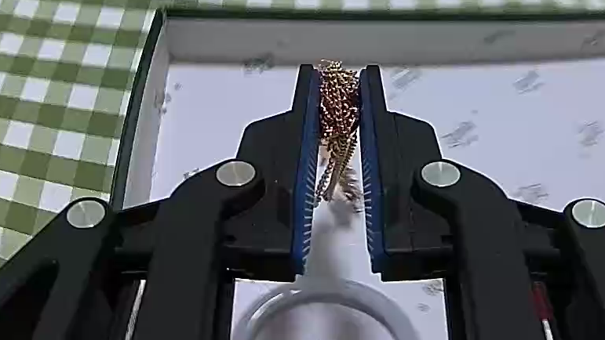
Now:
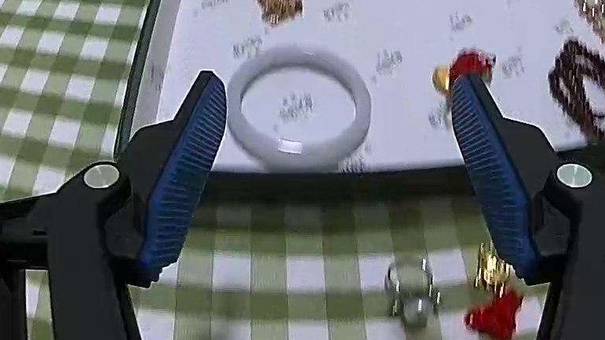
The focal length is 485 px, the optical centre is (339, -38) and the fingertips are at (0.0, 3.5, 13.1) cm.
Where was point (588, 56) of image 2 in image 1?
out of view
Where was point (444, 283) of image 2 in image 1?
out of view
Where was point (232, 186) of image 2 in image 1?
out of view
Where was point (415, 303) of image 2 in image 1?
out of view
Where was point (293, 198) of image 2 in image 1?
out of view
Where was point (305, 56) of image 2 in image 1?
[332, 290]
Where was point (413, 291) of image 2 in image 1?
out of view
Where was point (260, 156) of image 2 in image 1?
out of view
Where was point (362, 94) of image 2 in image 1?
[408, 334]
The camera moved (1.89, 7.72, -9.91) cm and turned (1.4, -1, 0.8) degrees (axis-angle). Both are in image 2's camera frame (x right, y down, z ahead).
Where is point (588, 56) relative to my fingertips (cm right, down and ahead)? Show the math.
Same point in image 1: out of view, so can't triangulate
Estimated depth ≈ 26.2 cm
Right of the camera ≈ 15.1 cm
Down from the camera ≈ 5.8 cm
Offset = (right, down, depth) - fingertips = (15.1, 5.8, 26.2) - (0.0, 3.5, 13.1) = (15.1, 2.3, 13.1) cm
Between the fingers? no
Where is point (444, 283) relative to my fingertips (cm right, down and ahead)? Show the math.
Same point in image 1: out of view, so can't triangulate
Estimated depth ≈ 16.0 cm
Right of the camera ≈ 4.2 cm
Down from the camera ≈ 13.0 cm
Offset = (right, down, depth) - fingertips = (4.2, 13.0, 16.0) - (0.0, 3.5, 13.1) = (4.2, 9.5, 2.9) cm
Between the fingers? no
